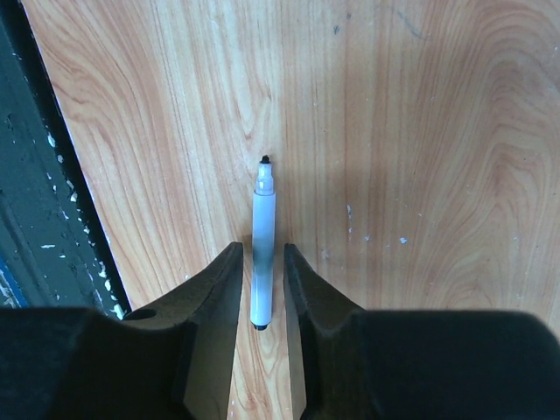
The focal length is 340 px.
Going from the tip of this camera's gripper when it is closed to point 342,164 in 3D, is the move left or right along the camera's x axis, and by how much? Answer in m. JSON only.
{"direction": "right", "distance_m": 0.031}

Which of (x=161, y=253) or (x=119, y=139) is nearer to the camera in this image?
(x=119, y=139)

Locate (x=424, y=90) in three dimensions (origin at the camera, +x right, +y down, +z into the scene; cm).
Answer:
(5.0, -4.0, 11.4)

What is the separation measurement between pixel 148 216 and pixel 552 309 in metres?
0.179

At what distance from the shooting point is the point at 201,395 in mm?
75

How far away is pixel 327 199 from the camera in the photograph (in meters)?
0.137

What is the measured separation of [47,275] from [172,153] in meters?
0.111

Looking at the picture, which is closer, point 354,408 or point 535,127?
point 354,408

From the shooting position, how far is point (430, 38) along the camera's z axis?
0.108m

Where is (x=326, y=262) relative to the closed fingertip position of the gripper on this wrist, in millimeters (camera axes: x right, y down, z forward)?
(28, 4, 1)

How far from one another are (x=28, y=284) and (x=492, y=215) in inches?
9.24

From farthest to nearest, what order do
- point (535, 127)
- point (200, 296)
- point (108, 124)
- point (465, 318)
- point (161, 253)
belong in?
1. point (161, 253)
2. point (108, 124)
3. point (535, 127)
4. point (200, 296)
5. point (465, 318)

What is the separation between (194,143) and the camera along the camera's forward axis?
0.137 m

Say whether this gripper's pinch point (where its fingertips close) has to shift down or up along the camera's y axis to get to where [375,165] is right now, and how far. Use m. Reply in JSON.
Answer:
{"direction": "up", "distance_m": 0.035}

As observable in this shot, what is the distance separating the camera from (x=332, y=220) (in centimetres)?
14.1

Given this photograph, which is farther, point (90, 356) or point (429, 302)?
point (429, 302)

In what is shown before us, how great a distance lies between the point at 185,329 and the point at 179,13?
107mm

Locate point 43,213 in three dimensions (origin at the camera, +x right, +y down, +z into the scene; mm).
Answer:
(-117, 3, 168)

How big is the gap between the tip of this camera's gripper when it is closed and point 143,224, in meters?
0.058

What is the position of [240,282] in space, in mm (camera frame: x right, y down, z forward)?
(-16, 31, 143)

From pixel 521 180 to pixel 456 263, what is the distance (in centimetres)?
4.0

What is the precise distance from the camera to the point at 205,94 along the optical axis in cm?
12.8

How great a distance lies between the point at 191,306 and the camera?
80 millimetres

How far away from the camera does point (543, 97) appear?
0.358 feet

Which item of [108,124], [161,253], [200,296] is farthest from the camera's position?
[161,253]

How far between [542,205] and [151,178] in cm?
15.4

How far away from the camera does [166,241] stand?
6.34 inches
